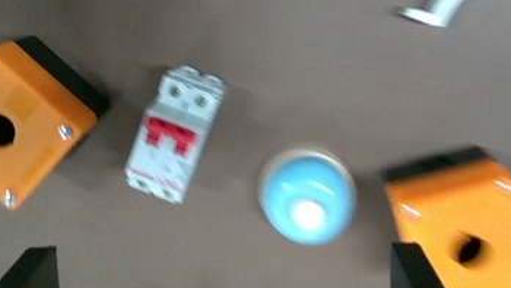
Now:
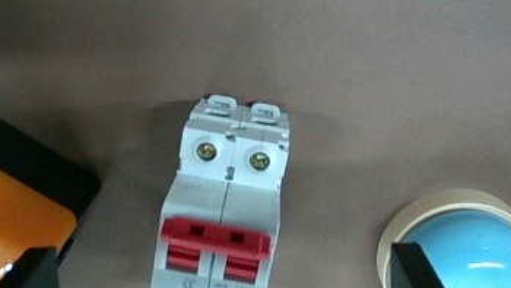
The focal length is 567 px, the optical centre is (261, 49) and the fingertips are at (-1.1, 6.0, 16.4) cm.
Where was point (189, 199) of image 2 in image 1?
[160, 111]
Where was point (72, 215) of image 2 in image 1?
[95, 116]
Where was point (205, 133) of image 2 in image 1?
[175, 82]
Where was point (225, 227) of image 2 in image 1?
[177, 125]
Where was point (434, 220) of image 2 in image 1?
[297, 158]
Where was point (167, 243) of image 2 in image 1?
[145, 127]
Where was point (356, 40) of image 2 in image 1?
[270, 50]
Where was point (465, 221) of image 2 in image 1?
[313, 161]
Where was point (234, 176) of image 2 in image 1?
[187, 107]
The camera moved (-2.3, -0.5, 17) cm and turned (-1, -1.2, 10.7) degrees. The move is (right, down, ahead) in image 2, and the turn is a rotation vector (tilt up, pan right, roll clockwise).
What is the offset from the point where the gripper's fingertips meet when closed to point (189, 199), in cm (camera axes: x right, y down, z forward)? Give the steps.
Match in image 1: (160, 111)
Lens distortion: small
With the camera's turn undone = (160, 111) rotated by (1, 1.2, -10.7) degrees = (185, 117)
Parallax in y = 117 − 199 = -82 px
Pixels from centre = 117 − 49 = 68 px
Depth = (focal length × move down − pixels from centre × move ahead) ÷ parallax = (567 × (-0.5) − 68 × 17) ÷ (-82) = (-283.5 − 1156) ÷ (-82) = -1439.5 ÷ (-82) = 17.6 cm
Right of the camera = (x − centre x) × depth ÷ focal length = (189 − 261) × 17.6 ÷ 567 = -2.2 cm
Down from the camera = (y − centre y) × depth ÷ focal length = (199 − 49) × 17.6 ÷ 567 = 4.7 cm
From the fingertips = (right, down, depth) − fingertips = (-2.2, 4.7, 17.6) − (-1.1, 6.0, 16.4) = (-1.1, -1.3, 1.2) cm
Between the fingers? maybe
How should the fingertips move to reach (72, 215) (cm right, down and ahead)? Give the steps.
Match in image 1: (95, 116)
Lens distortion: small
With the camera's turn undone = (95, 116) rotated by (1, 1.2, -10.7) degrees = (122, 134)
Parallax in y = 134 − 215 = -81 px
Pixels from centre = 134 − 49 = 85 px
Depth = (focal length × move down − pixels from centre × move ahead) ÷ parallax = (567 × (-0.5) − 85 × 17) ÷ (-81) = (-283.5 − 1445) ÷ (-81) = -1728.5 ÷ (-81) = 21.3 cm
Right of the camera = (x − centre x) × depth ÷ focal length = (72 − 261) × 21.3 ÷ 567 = -7.1 cm
Down from the camera = (y − centre y) × depth ÷ focal length = (215 − 49) × 21.3 ÷ 567 = 6.2 cm
From the fingertips = (right, down, depth) − fingertips = (-7.1, 6.2, 21.3) − (-1.1, 6.0, 16.4) = (-6.0, 0.2, 4.9) cm
Between the fingers? no
